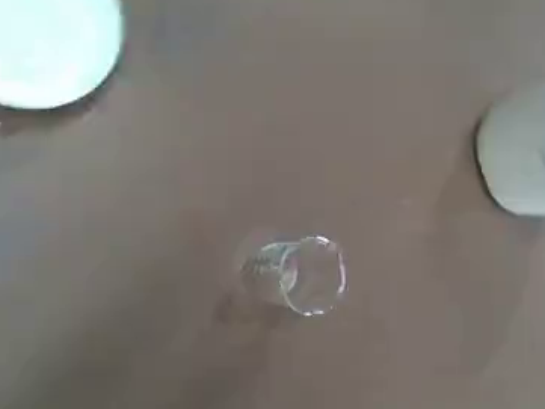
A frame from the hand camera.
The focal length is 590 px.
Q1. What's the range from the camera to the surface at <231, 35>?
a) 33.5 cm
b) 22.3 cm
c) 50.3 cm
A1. c

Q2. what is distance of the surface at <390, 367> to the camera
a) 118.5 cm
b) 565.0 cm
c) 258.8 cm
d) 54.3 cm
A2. d

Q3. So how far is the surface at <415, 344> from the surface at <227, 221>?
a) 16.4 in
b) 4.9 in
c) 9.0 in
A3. c

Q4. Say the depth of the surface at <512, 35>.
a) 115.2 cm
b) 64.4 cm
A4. b

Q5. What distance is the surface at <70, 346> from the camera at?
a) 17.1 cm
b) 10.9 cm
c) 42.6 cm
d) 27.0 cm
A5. c

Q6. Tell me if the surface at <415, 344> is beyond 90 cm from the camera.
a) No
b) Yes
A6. a

